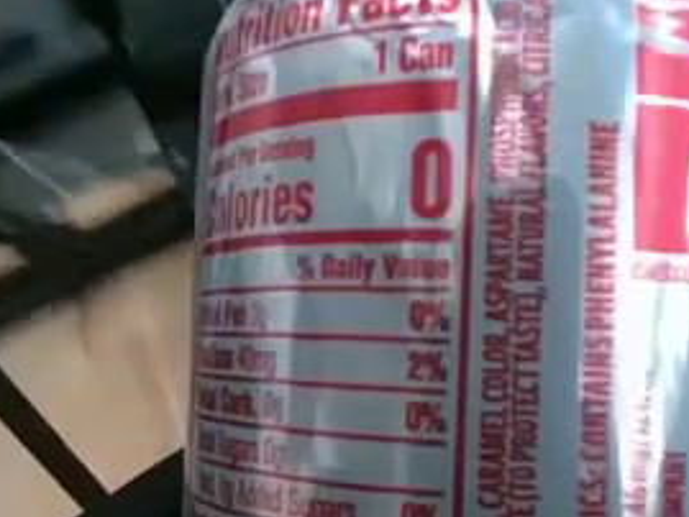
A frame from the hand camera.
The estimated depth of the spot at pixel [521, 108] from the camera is 6.4 cm.
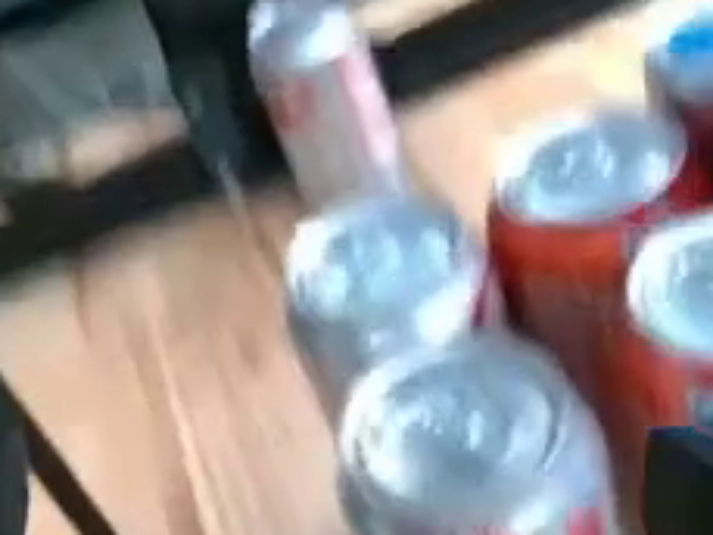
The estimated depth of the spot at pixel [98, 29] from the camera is 103.3 cm.
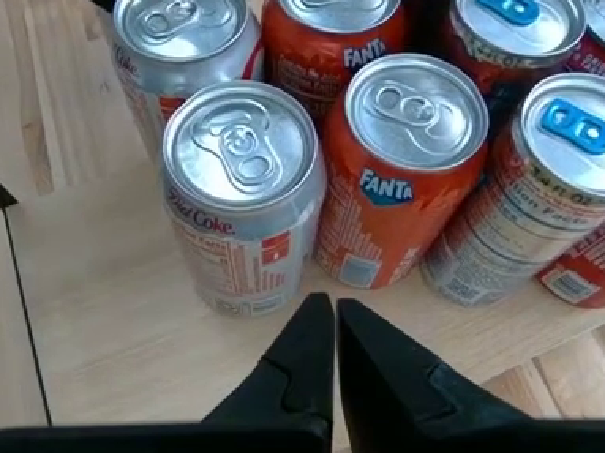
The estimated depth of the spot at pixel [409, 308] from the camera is 28.7 cm.
